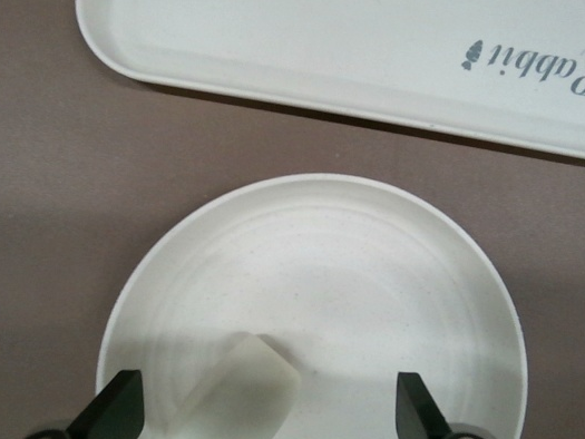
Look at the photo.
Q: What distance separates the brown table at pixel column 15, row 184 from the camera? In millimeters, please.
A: 205
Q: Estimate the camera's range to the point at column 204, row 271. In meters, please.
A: 0.206
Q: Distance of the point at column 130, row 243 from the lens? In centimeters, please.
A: 20.9
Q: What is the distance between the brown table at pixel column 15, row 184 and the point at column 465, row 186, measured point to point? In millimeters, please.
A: 220
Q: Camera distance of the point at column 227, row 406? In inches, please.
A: 7.4
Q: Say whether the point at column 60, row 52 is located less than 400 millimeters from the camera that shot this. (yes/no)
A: Yes.
